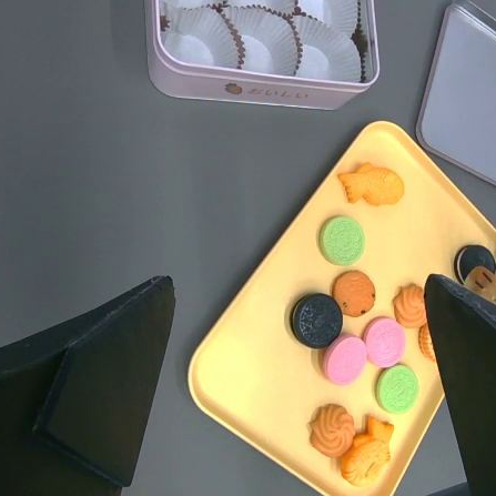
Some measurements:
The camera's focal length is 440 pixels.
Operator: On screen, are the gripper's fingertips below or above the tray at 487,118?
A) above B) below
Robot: B)
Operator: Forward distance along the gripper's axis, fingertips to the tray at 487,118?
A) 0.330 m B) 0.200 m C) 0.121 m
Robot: A)
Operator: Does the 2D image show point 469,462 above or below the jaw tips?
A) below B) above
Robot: A)
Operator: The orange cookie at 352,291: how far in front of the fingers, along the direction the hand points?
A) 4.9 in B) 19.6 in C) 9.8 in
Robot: A)
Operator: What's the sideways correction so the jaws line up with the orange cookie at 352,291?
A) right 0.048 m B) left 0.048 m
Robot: A)
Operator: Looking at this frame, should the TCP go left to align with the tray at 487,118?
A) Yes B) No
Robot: B)
